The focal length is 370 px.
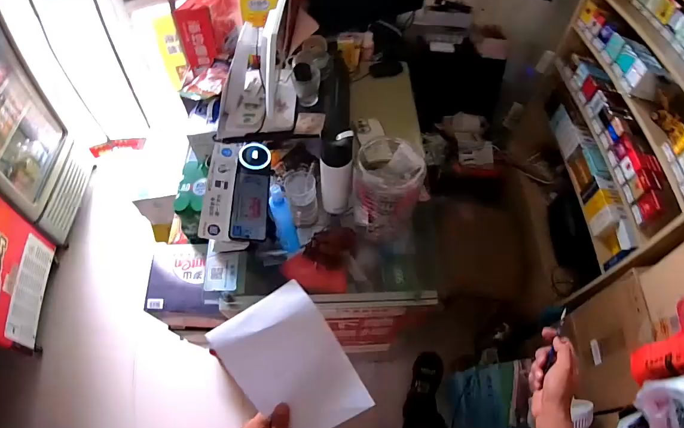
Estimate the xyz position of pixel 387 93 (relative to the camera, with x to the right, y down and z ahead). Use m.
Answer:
(0.135, -0.382, 1.111)

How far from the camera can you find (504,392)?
0.944 meters

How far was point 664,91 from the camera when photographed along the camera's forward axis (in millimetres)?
676

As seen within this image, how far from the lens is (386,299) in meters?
0.835

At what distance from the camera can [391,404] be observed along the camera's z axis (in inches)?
55.05

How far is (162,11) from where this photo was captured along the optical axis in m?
1.435

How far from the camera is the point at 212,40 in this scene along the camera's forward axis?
3.971 feet

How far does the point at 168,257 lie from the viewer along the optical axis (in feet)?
3.676

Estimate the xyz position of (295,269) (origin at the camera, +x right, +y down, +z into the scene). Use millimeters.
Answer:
(-111, 130, 865)

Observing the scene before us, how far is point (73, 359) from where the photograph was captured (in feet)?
5.384

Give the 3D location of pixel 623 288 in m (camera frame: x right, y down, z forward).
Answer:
(0.712, 0.174, 0.719)

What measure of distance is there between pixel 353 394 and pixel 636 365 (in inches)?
23.95

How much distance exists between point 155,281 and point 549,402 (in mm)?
1110

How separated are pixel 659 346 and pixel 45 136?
2934mm

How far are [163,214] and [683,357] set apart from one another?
1736 millimetres

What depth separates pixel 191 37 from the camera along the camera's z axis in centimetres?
121.5

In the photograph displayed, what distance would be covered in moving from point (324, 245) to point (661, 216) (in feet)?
2.881

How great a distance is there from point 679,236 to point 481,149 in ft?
3.993
